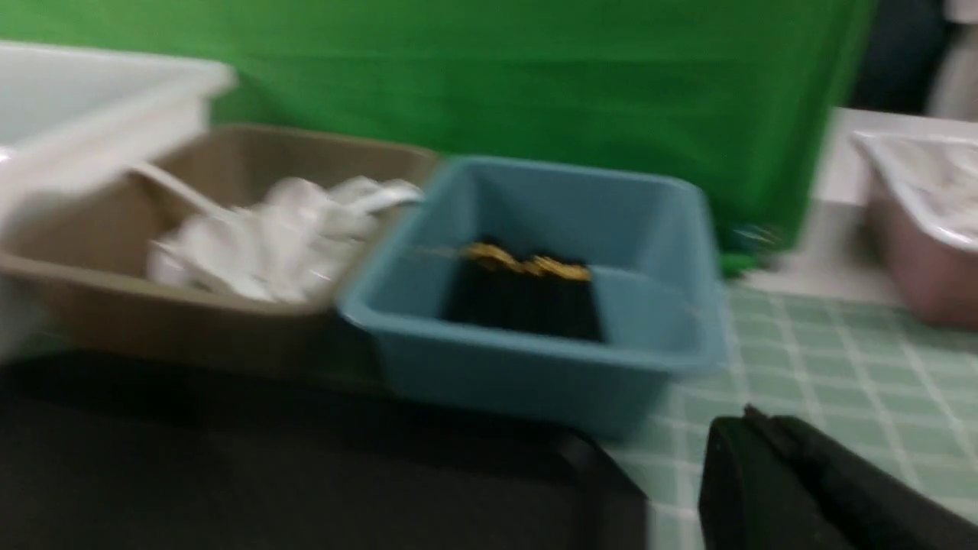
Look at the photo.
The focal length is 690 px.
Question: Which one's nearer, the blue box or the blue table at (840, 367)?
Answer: the blue box

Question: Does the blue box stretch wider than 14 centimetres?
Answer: yes

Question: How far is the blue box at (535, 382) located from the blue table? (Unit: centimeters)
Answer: approx. 26.7 centimetres

